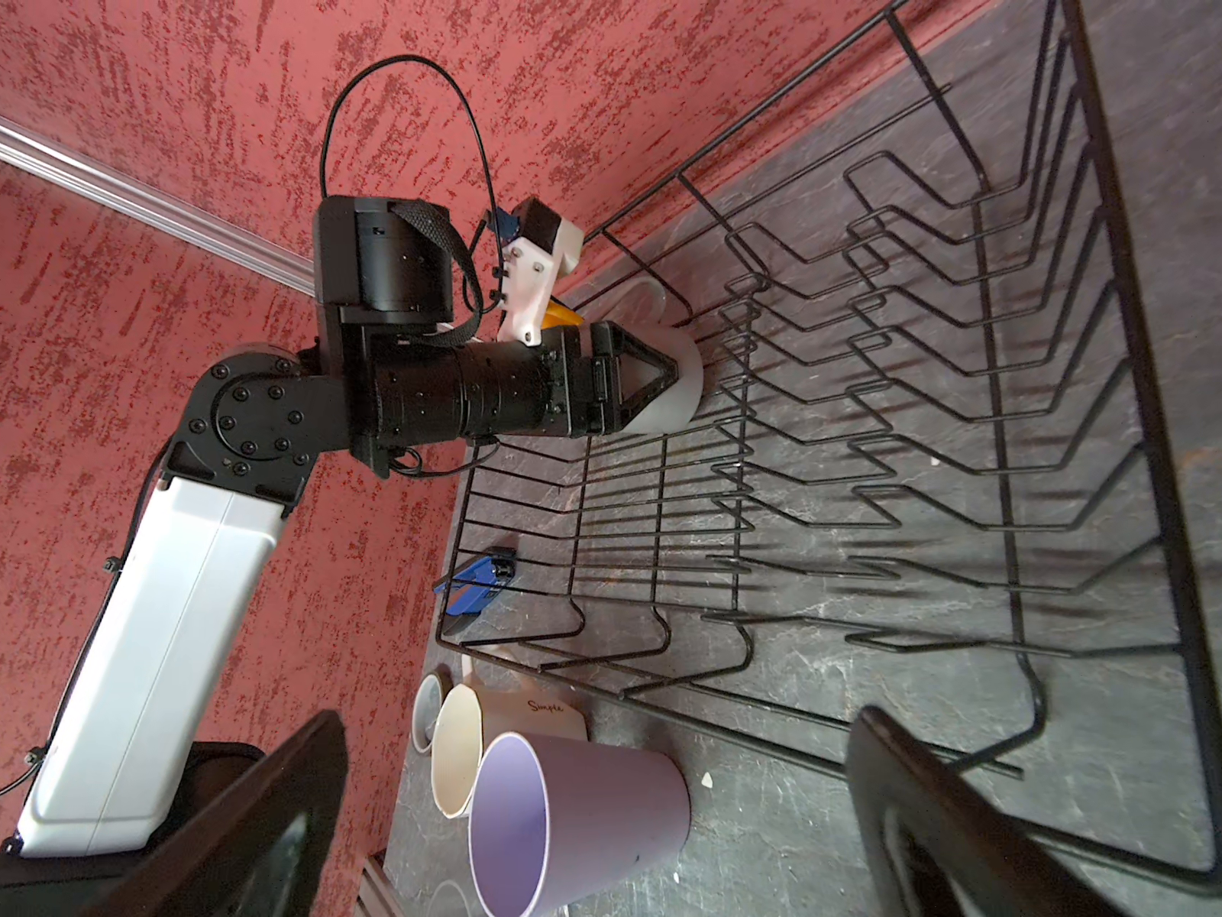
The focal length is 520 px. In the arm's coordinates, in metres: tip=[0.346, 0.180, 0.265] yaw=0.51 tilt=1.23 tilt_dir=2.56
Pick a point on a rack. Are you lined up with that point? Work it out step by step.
Rack: pixel (906, 517)
Going straight down, the gripper lands at: (1029, 750)
Offset right in the picture ≈ -0.019 m
Offset up in the picture ≈ 0.109 m
Picture right, in the arm's axes = (cos(yaw), sin(yaw)) = (cos(0.51), sin(0.51)) = (0.873, 0.488)
Picture up, in the arm's axes = (-sin(yaw), cos(yaw)) = (-0.488, 0.873)
Move = offset right × picture right + offset up × picture up = -0.019 × (0.873, 0.488) + 0.109 × (-0.488, 0.873) = (-0.070, 0.086) m
Goal = tip + move = (0.346, 0.180) + (-0.070, 0.086) = (0.276, 0.266) m
Length of the move = √((-0.070)² + 0.086²) = 0.111 m
Lined up (within 0.02 m)? 0.111 ≥ 0.02, so no
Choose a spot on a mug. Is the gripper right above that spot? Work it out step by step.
Mug: pixel (483, 711)
Going straight down, the gripper lands at: (1029, 750)
Offset right in the picture ≈ -0.295 m
Offset up in the picture ≈ 0.029 m
Picture right, in the arm's axes = (cos(yaw), sin(yaw)) = (cos(0.51), sin(0.51)) = (0.873, 0.488)
Picture up, in the arm's axes = (-sin(yaw), cos(yaw)) = (-0.488, 0.873)
Move = offset right × picture right + offset up × picture up = -0.295 × (0.873, 0.488) + 0.029 × (-0.488, 0.873) = (-0.272, -0.119) m
Goal = tip + move = (0.346, 0.180) + (-0.272, -0.119) = (0.074, 0.061) m
Length of the move = √((-0.272)² + (-0.119)²) = 0.297 m
Lined up (within 0.02 m)? 0.297 ≥ 0.02, so no
